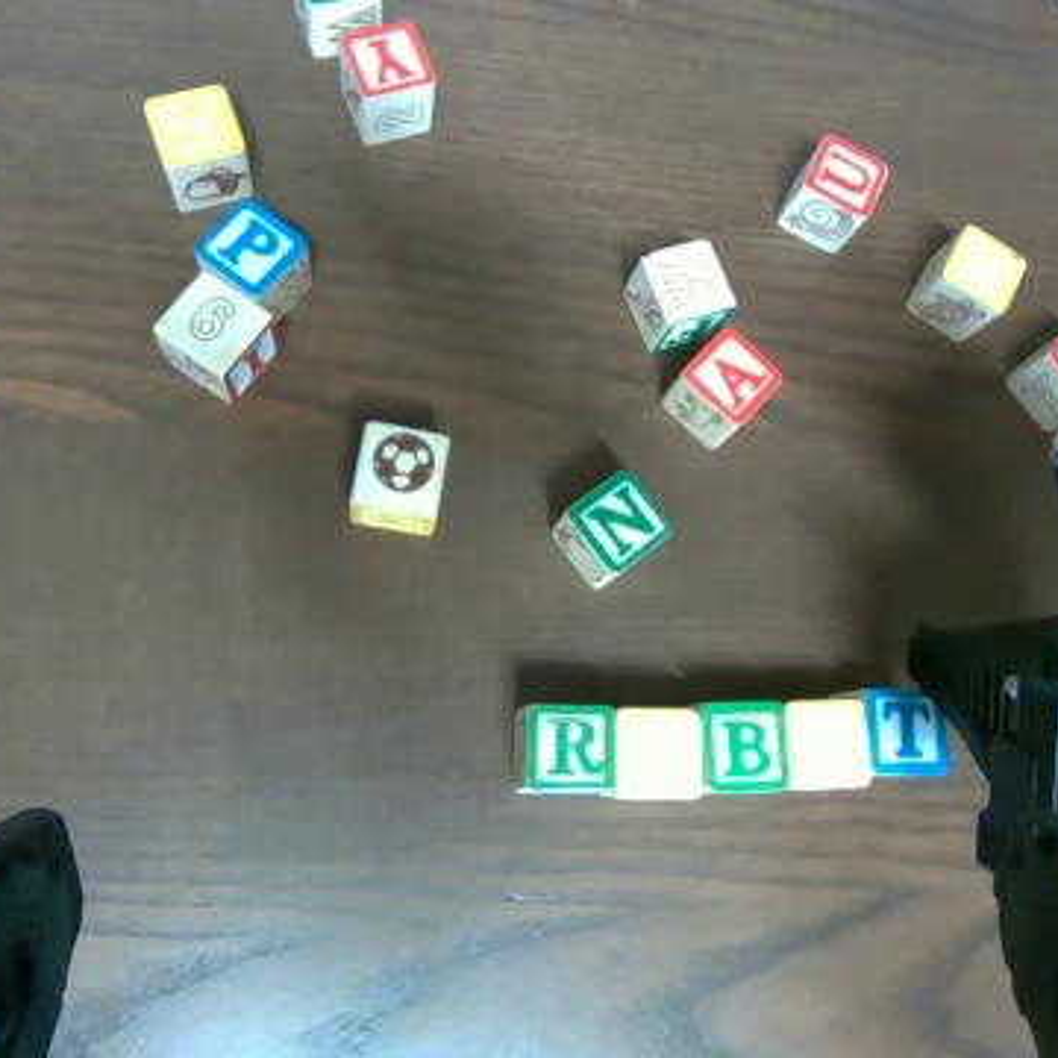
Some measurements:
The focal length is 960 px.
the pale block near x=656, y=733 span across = 2.9 centimetres
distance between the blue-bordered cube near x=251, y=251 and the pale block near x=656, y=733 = 22.1 centimetres
